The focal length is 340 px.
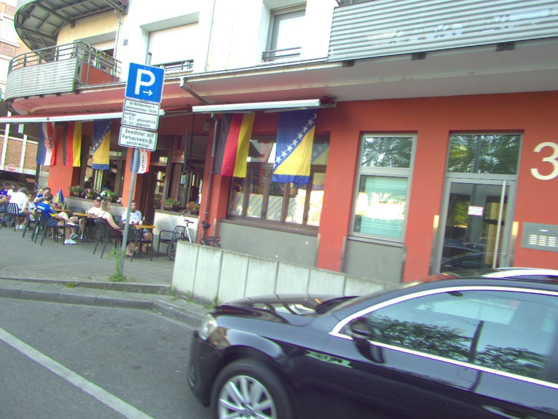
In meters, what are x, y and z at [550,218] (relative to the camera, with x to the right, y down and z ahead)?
(4.18, 0.13, 5.25)

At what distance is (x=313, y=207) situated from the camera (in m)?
8.06

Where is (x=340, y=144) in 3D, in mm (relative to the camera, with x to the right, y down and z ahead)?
(1269, -1277, 7030)

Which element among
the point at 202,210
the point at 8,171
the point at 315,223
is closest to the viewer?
the point at 315,223

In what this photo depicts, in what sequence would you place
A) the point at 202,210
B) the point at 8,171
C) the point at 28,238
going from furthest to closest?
the point at 8,171 → the point at 28,238 → the point at 202,210

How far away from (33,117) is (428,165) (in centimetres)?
1277

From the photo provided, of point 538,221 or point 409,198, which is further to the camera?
point 409,198

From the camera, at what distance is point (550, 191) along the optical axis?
17.3ft

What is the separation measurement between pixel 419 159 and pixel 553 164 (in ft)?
6.44

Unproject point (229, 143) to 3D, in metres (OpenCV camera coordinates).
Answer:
(-1.14, -1.47, 8.00)

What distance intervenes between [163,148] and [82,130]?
389cm

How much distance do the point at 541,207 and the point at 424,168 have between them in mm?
1829

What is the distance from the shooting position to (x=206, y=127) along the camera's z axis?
8885mm

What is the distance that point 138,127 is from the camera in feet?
19.4

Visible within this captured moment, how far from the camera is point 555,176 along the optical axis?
526cm

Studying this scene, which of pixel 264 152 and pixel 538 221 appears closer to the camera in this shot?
pixel 538 221

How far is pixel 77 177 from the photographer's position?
12.0 meters

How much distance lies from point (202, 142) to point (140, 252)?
592 centimetres

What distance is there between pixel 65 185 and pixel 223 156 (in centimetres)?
735

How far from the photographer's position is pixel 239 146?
7894mm

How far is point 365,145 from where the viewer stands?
693cm

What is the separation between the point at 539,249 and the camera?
5.31 m

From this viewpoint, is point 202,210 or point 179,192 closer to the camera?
point 202,210
